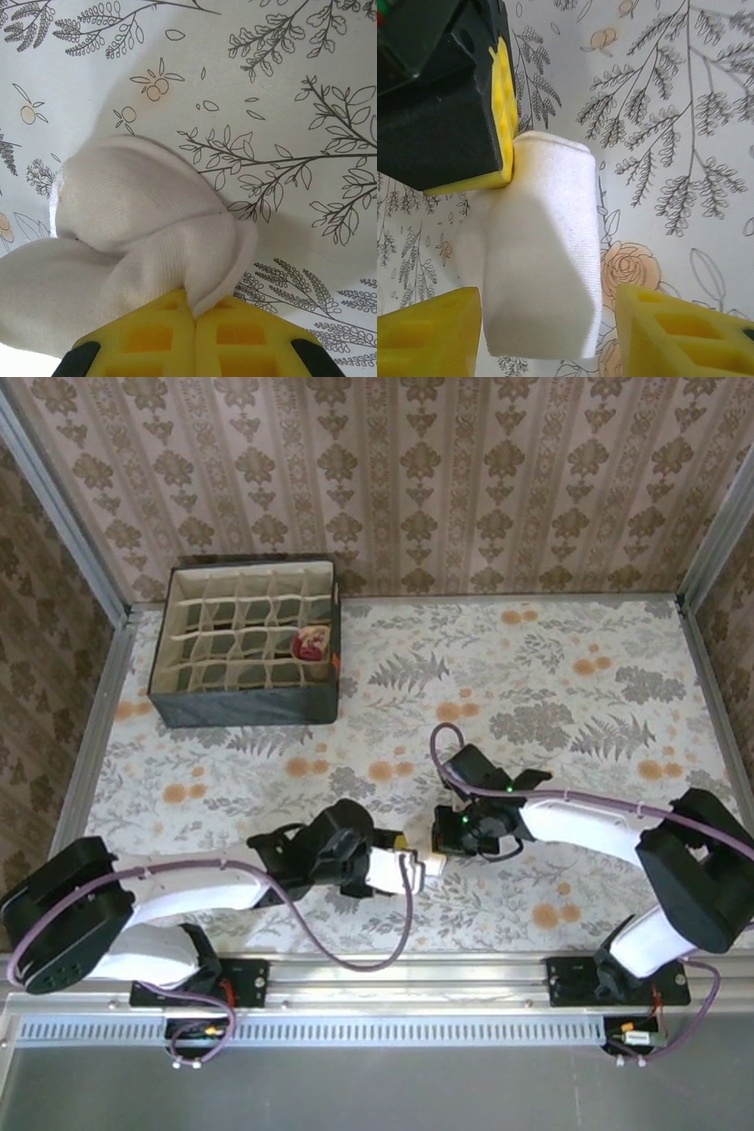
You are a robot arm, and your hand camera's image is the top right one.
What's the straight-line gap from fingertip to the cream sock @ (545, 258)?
21 millimetres.
